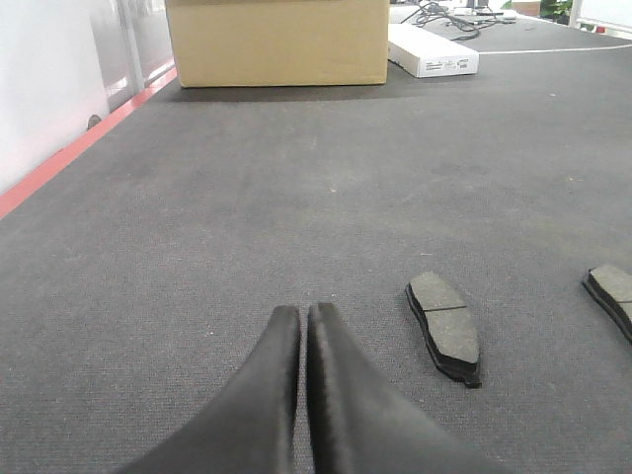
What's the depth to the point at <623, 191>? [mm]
537 millimetres
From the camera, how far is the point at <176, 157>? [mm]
693 millimetres
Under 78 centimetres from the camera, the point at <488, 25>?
No
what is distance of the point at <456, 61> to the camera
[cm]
108.9 centimetres
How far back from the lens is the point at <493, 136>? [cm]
71.5 centimetres
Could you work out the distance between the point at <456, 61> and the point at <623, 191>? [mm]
636 millimetres
